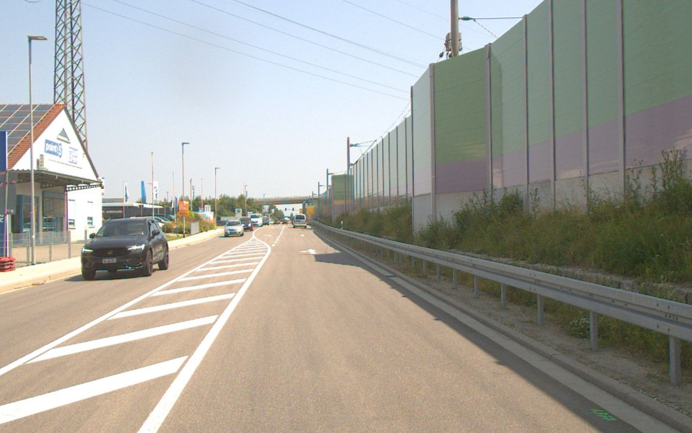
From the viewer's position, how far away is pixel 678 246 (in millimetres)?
11648

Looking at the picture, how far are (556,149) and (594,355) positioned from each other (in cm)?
1199

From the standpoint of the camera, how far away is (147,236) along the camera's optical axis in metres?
23.4

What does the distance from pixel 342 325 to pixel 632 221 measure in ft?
18.5

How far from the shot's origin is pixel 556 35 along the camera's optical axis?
65.3 ft

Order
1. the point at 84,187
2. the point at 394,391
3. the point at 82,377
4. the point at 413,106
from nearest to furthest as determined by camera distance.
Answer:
the point at 394,391
the point at 82,377
the point at 413,106
the point at 84,187

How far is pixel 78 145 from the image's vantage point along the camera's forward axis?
5495 cm

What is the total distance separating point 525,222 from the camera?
20.6 metres

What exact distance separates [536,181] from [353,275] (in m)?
5.60

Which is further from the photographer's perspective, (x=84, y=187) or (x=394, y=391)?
(x=84, y=187)

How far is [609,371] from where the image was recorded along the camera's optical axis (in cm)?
790

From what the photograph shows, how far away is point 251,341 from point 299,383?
8.43 feet

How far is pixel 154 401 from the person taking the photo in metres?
6.57

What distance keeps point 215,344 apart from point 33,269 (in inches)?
690

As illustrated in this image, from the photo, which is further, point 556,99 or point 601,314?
point 556,99

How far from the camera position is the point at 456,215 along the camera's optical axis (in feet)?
86.6

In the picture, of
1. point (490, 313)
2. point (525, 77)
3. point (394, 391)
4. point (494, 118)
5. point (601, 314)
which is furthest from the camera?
point (494, 118)

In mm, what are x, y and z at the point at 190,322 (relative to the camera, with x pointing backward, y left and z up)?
(-11628, 2307, -1500)

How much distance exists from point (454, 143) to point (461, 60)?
2756mm

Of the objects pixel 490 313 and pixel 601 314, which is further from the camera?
pixel 490 313

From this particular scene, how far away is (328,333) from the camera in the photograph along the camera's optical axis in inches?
423

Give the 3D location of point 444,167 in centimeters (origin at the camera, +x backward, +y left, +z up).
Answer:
(-2851, -355, 167)

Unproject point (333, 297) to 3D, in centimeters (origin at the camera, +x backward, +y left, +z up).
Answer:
(-1549, 25, -153)
